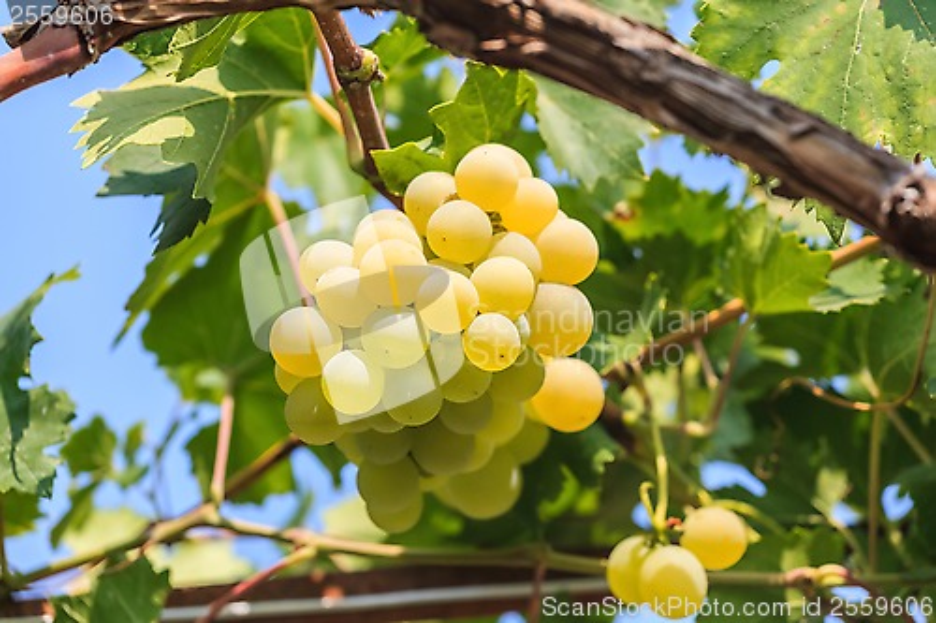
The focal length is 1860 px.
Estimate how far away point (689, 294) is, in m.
0.603
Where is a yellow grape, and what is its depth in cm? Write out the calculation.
Location: (570, 395)
Edge pixels: (556, 429), (581, 360)
Span in the image = sqrt((581 - 556)**2 + (429 - 360)**2) = 73 px
Physical span ~ 1.9 cm
Depth = focal length * physical span / span in the image = 1860 * 1.9 / 73 = 48.4 cm
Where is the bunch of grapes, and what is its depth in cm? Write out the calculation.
Location: (446, 339)
Edge pixels: (367, 507), (528, 167)
Span in the image = sqrt((528 - 367)**2 + (507 - 167)**2) = 376 px
Physical span ~ 8.9 cm
Depth = focal length * physical span / span in the image = 1860 * 8.9 / 376 = 44.0 cm
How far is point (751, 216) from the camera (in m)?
0.563
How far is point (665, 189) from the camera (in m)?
0.614
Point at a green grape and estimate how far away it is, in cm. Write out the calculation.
Location: (487, 489)
Edge pixels: (455, 504), (519, 472)
Span in the image = sqrt((519 - 455)**2 + (504 - 472)**2) = 72 px
Physical span ~ 1.9 cm
Depth = focal length * physical span / span in the image = 1860 * 1.9 / 72 = 49.1 cm
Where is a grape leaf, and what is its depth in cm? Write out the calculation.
Location: (206, 100)
Edge pixels: (85, 158), (313, 47)
Span in the image = sqrt((313 - 85)**2 + (158 - 47)**2) = 254 px
Physical span ~ 6.7 cm
Depth = focal length * physical span / span in the image = 1860 * 6.7 / 254 = 49.1 cm
